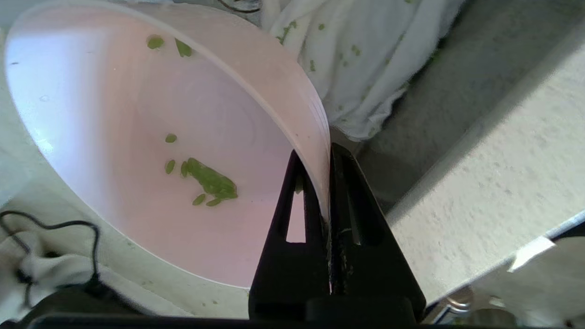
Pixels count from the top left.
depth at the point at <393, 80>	369 mm
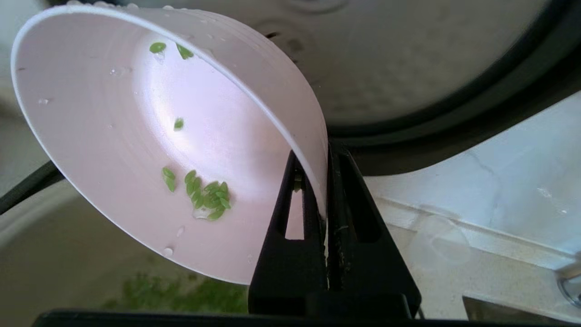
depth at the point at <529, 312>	462 mm
